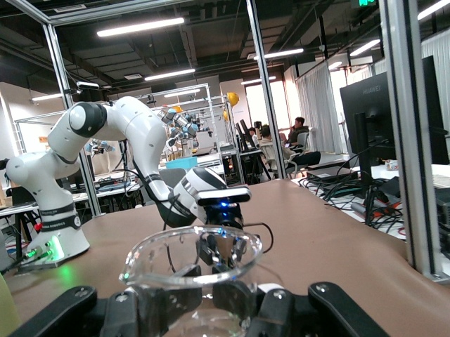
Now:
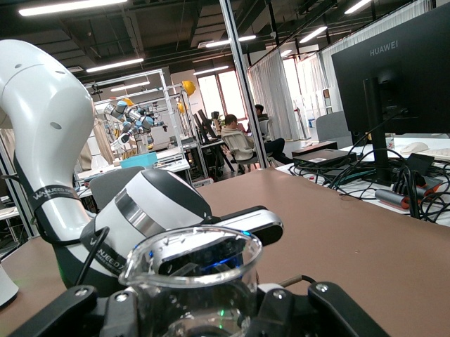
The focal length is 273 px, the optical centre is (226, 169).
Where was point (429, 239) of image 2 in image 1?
[362, 239]
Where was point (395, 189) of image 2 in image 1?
[364, 203]
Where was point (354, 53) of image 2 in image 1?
[353, 89]
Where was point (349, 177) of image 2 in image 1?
[341, 192]
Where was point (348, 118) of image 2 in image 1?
[351, 141]
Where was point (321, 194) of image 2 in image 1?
[313, 203]
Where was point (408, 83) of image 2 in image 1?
[387, 120]
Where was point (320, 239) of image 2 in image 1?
[293, 233]
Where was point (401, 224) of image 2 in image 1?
[353, 228]
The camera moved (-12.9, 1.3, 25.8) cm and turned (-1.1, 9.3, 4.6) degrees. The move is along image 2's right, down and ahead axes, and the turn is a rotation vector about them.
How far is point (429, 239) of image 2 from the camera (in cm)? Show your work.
Match in image 1: (362, 239)
Lens distortion: small
Without the rotation = (362, 239) rotated by (1.1, -9.3, -4.6) degrees = (314, 220)
Shift in x = 314 − 429 = -115 px
Pixels from centre = 314 − 226 = 88 px
Depth = (focal length × move right − pixels from centre × move ahead) ÷ shift = (273 × (-12.9) − 88 × 25.8) ÷ (-115) = (-3521.7 − 2270.4) ÷ (-115) = -5792.1 ÷ (-115) = 50.4 cm
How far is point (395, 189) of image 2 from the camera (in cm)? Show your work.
Match in image 1: (364, 203)
Lens distortion: small
Without the rotation = (364, 203) rotated by (1.1, -9.3, -4.6) degrees = (314, 187)
Shift in x = 314 − 395 = -81 px
Pixels from centre = 314 − 226 = 88 px
Depth = (focal length × move right − pixels from centre × move ahead) ÷ shift = (273 × (-12.9) − 88 × 25.8) ÷ (-81) = (-3521.7 − 2270.4) ÷ (-81) = -5792.1 ÷ (-81) = 71.5 cm
